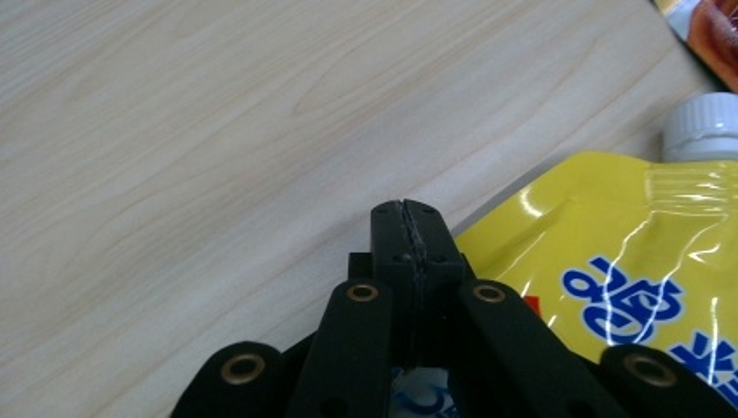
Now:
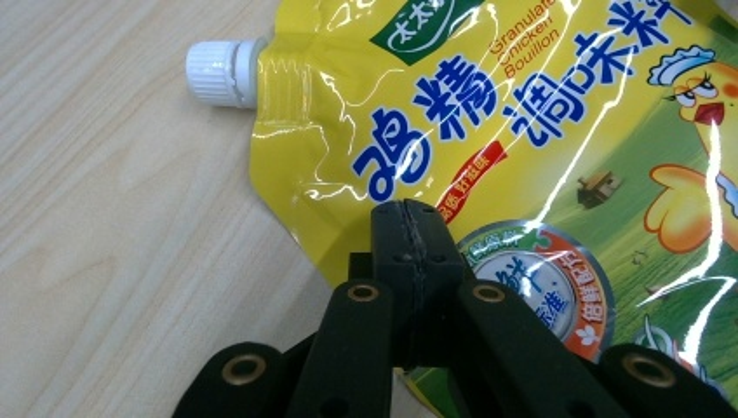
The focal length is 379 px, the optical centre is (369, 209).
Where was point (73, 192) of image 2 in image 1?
out of view
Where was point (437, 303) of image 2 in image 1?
on the gripper
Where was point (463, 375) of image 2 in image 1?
on the gripper
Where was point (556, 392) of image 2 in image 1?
on the gripper
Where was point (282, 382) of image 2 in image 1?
on the gripper
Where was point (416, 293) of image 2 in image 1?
on the gripper
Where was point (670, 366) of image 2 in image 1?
on the gripper
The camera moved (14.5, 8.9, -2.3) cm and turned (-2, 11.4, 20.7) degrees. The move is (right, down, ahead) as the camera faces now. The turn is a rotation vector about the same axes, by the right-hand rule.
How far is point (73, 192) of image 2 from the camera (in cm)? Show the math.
Match in image 1: out of view, so can't triangulate
Depth by eye ~ 12.5 cm
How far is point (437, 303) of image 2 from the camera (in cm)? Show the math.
Match in image 1: it moves with the camera, so can't triangulate
Depth by eye ~ 7.2 cm
